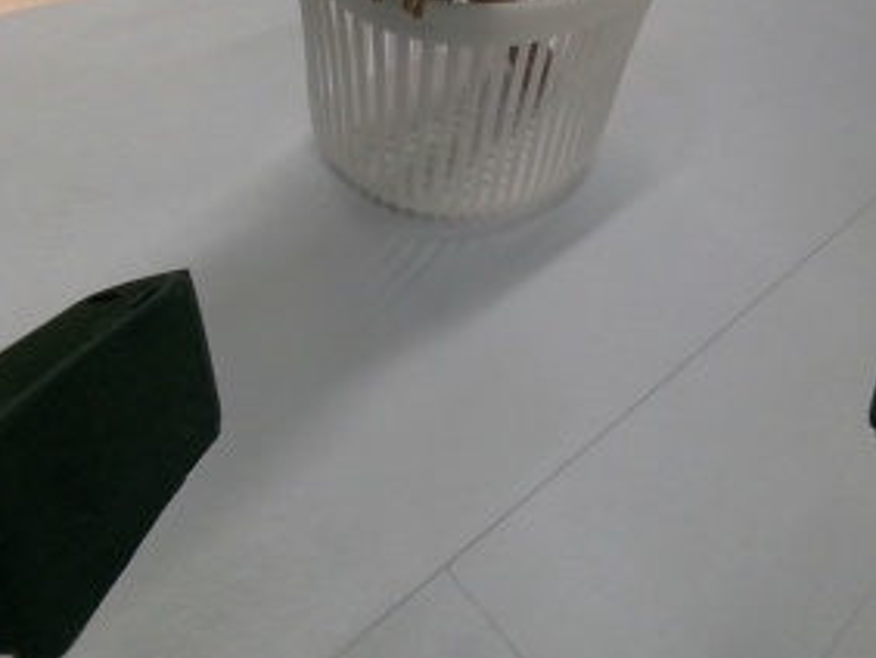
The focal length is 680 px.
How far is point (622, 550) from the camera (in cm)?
20.6
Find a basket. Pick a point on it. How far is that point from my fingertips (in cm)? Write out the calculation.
Where the fingertips would meet: pixel (527, 328), depth ≈ 10.8 cm
Basket: pixel (461, 97), depth ≈ 21.4 cm
Forward = object depth − fingertip depth = 21.4 − 10.8 = 10.6 cm
Right of the fingertips ≈ -1.6 cm
Down from the fingertips ≈ -7.8 cm
Straight-line distance = √(forward² + right² + down²) = √(10.6² + (-1.6)² + (-7.8)²) = 13.3 cm
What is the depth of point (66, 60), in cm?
28.1
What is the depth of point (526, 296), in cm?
25.4
